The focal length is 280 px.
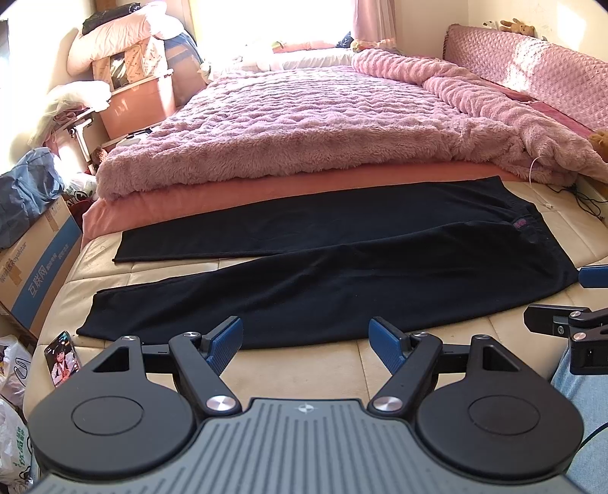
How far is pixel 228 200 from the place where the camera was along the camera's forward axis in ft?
1.966

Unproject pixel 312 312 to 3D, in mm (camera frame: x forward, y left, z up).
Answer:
(384, -14, -83)

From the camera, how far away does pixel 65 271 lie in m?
1.028

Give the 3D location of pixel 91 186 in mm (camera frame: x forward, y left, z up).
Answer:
(1239, 1194, 377)

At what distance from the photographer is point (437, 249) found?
1.379ft

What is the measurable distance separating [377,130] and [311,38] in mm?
2073

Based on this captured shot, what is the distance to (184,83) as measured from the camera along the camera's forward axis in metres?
1.817

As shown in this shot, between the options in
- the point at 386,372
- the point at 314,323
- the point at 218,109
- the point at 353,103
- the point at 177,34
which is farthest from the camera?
the point at 177,34

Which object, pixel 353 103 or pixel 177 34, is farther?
pixel 177 34

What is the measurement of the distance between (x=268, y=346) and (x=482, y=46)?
87.39 inches

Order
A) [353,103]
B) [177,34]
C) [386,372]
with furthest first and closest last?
1. [177,34]
2. [353,103]
3. [386,372]

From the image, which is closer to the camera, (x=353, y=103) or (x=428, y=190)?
(x=428, y=190)

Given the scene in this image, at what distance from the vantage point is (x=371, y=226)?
1.640 ft

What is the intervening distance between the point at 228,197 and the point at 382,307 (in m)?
0.406

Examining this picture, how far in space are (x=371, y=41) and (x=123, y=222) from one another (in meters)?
2.163

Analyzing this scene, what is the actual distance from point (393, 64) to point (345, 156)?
4.006ft

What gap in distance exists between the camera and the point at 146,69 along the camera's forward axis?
1.371m

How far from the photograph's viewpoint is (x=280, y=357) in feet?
1.131

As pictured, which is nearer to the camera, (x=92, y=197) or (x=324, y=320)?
(x=324, y=320)

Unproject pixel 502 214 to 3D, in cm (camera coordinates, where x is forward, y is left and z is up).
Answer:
(47.1, -41.2, 7.8)

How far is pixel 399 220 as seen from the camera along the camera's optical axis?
0.501m

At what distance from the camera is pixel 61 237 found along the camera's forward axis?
1.042m

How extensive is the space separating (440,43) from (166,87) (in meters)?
2.200
